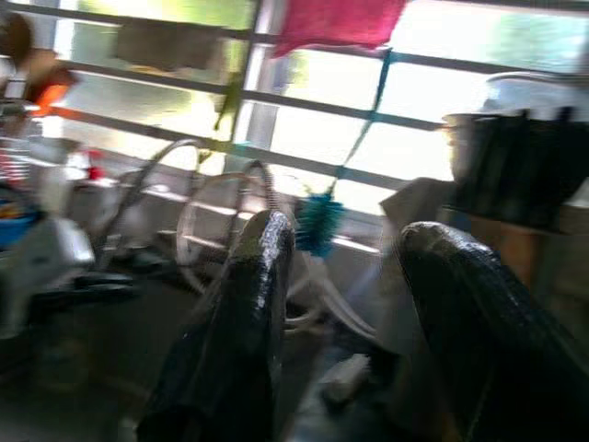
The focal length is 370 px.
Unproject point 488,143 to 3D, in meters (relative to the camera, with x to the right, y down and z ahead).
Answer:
(0.188, -0.068, 0.353)

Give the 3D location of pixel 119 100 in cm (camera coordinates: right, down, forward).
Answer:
(-36.7, -23.4, 75.9)

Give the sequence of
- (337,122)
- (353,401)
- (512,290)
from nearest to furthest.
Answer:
(512,290) < (353,401) < (337,122)

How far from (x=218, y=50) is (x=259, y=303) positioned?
0.715 m

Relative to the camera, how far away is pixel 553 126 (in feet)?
1.078

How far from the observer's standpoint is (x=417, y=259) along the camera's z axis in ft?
0.296

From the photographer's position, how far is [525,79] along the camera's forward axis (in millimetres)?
445

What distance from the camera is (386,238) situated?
47.7 centimetres

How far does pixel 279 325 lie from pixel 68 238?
0.915 ft

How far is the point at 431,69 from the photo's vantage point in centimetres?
57.0

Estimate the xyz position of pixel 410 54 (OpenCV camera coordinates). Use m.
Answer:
(0.184, -0.250, 0.576)

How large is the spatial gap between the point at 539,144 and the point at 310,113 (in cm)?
37.7

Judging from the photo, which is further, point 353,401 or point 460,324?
point 353,401

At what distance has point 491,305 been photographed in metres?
0.062

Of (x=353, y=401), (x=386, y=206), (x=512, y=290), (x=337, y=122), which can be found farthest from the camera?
(x=337, y=122)

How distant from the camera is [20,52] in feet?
2.436

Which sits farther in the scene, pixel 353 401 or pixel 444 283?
pixel 353 401

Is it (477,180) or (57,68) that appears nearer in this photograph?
(477,180)

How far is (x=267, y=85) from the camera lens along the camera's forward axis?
656 mm

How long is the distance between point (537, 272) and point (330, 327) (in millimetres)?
292

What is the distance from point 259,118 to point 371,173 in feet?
0.736

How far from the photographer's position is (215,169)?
67.1 centimetres
